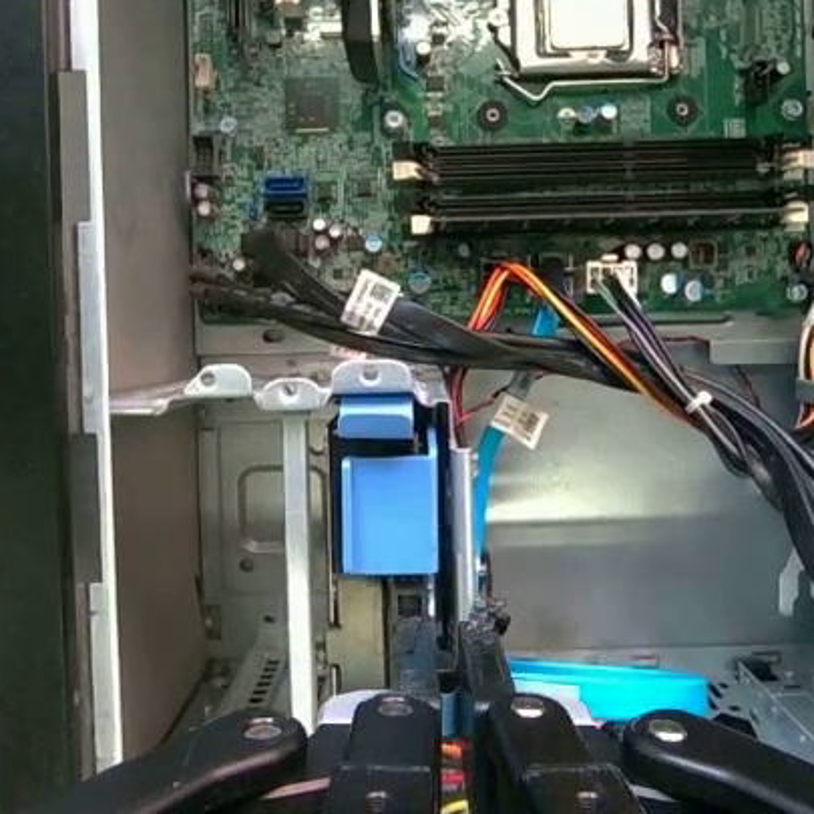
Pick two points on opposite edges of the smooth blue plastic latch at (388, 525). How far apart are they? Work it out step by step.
Actual size: about 2.6 cm
Endpoints: (388, 457), (388, 575)
Apparent size = 575 - 457 = 118 px
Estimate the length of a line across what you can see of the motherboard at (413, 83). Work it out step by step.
Actual size: about 24.4 cm
Endpoints: (191, 83), (806, 83)
Apparent size = 806 - 191 = 615 px
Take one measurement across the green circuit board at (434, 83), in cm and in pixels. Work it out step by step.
Actual size: about 24.4 cm
Endpoints: (193, 83), (806, 83)
Apparent size = 806 - 193 = 613 px
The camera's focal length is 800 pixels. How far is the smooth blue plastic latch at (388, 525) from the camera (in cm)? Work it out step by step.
Depth = focal length * actual size / apparent size = 800 * 2.6 / 118 = 17.6 cm
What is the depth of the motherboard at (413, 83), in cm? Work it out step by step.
Depth = focal length * actual size / apparent size = 800 * 24.4 / 615 = 31.7 cm
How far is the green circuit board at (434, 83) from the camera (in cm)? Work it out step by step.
Depth = focal length * actual size / apparent size = 800 * 24.4 / 613 = 31.8 cm
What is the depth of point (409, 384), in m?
0.176
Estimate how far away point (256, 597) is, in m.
0.331
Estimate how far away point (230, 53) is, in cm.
31.7
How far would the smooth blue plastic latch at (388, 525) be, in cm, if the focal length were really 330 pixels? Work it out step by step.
Depth = focal length * actual size / apparent size = 330 * 2.6 / 118 = 7.3 cm
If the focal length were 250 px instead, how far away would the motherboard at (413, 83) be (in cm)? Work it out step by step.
Depth = focal length * actual size / apparent size = 250 * 24.4 / 615 = 9.9 cm
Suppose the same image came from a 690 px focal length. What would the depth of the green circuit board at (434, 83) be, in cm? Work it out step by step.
Depth = focal length * actual size / apparent size = 690 * 24.4 / 613 = 27.5 cm
